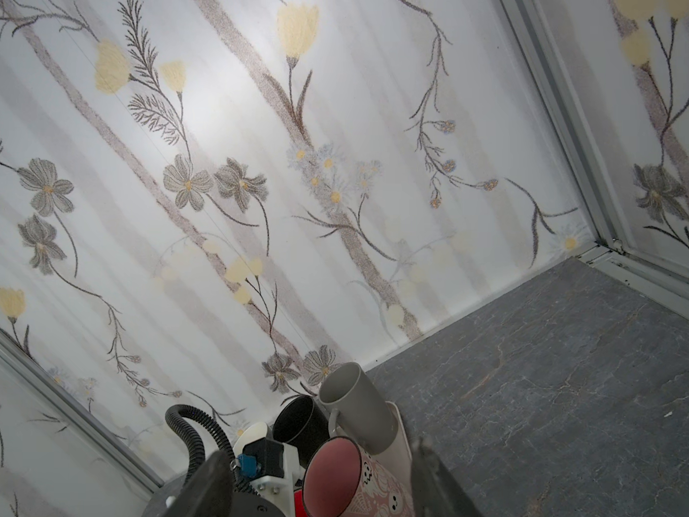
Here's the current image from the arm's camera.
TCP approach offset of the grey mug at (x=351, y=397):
30.5 centimetres.
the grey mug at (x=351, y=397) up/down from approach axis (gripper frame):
Down: 27.2 centimetres.
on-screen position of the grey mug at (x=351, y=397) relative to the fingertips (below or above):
Above.
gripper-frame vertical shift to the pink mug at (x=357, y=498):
Down: 26.2 centimetres.
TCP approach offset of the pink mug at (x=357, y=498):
15.9 centimetres.
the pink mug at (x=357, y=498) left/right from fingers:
Right: 4.4 centimetres.
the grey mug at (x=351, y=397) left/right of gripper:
Right.
